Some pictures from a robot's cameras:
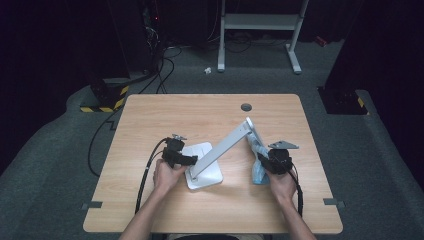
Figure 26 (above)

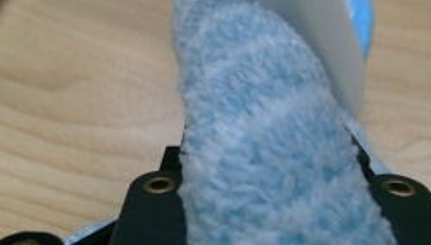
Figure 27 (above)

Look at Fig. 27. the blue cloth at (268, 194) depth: 7 centimeters
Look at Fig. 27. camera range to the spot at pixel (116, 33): 19 centimeters
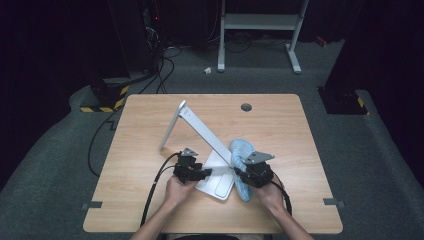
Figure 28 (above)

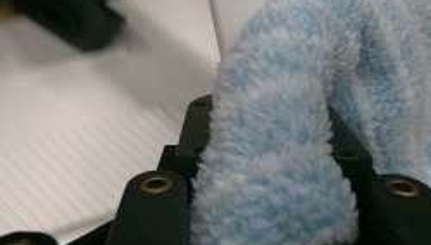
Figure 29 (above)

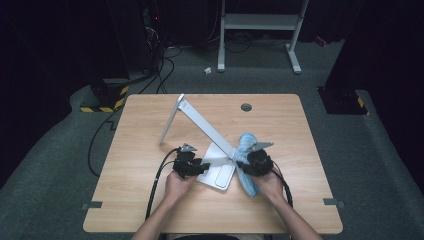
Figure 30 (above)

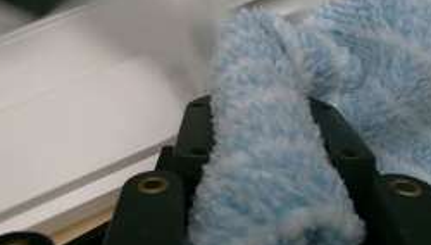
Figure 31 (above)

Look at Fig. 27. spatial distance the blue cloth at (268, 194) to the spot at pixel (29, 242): 4 centimeters
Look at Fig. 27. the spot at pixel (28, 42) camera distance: 20 centimeters
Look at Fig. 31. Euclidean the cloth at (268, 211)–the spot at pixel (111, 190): 9 centimeters
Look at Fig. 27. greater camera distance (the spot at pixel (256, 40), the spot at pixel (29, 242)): the spot at pixel (256, 40)
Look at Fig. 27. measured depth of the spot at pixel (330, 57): 11 centimeters
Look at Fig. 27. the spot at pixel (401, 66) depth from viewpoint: 17 centimeters
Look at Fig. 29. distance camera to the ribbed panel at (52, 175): 16 centimeters
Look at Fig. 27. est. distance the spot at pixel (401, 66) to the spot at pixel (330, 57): 8 centimeters
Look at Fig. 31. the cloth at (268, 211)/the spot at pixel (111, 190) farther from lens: the spot at pixel (111, 190)
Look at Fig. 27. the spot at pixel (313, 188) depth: 7 centimeters
